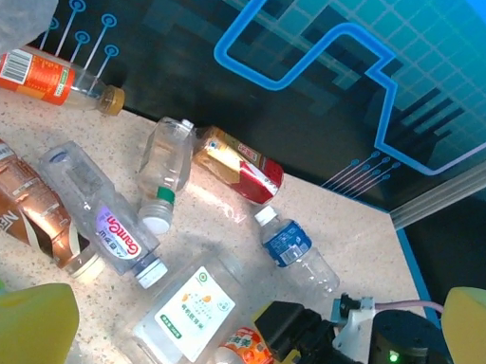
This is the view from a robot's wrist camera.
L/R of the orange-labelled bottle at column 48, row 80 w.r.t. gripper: left
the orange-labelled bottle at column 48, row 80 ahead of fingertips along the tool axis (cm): 36.0
